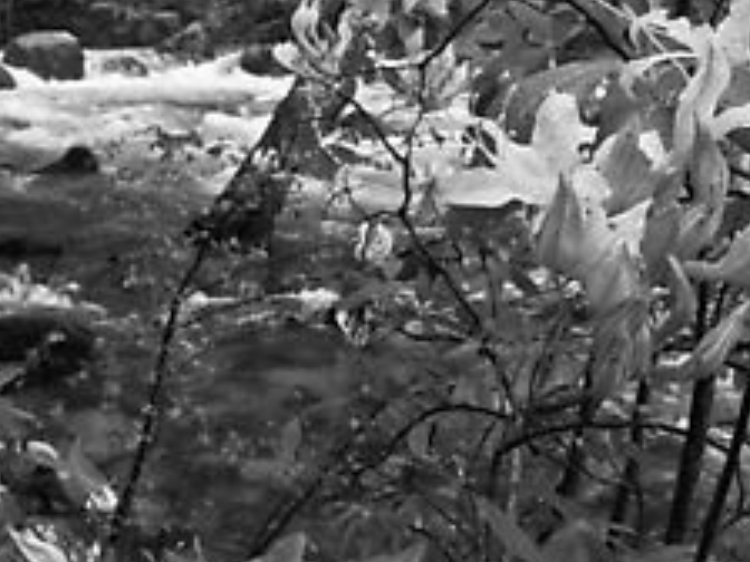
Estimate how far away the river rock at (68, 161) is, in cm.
721.1
